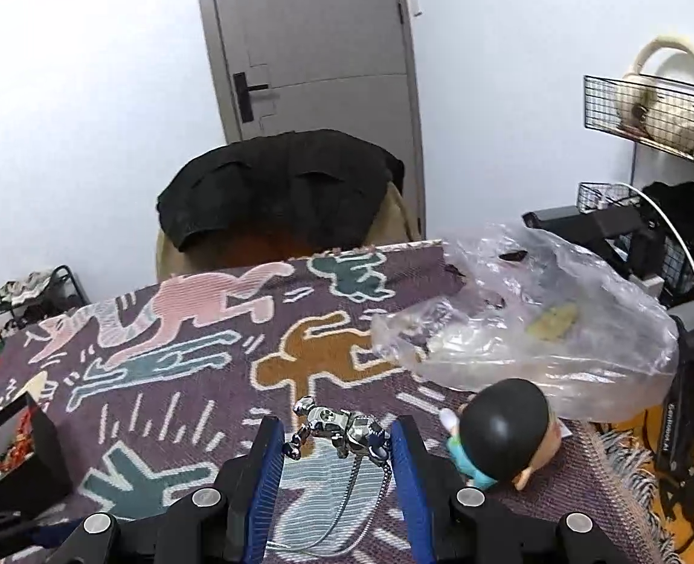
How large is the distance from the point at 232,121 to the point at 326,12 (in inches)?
26.05

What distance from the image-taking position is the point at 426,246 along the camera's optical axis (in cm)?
57.1

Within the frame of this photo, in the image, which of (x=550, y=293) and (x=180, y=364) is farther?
(x=180, y=364)

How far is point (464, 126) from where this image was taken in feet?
4.077

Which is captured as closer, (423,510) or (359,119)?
(423,510)

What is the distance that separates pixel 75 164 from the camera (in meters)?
1.412

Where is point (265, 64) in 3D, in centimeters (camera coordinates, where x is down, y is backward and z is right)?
(-97.4, -142.0, -34.4)

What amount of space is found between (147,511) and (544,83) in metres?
1.086

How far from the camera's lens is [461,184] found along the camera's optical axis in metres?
1.400

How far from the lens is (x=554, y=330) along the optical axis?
26.7cm

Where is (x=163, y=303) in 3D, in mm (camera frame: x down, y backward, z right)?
(25, -493, -265)

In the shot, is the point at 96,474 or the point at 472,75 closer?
the point at 96,474

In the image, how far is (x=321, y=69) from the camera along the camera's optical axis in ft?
4.851

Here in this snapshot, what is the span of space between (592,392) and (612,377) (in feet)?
0.059

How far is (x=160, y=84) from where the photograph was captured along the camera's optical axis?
1363 mm

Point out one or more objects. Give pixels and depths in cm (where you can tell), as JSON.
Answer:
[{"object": "chain", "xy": [351, 485]}, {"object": "box", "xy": [28, 455], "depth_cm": 21.7}, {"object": "silver robot-figure pendant", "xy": [339, 428], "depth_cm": 12.3}, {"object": "black jacket", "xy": [281, 183], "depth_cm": 71.2}, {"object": "crumpled clear plastic bag", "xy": [529, 328]}]

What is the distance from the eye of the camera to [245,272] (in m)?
0.514

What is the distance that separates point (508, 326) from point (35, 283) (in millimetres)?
2108
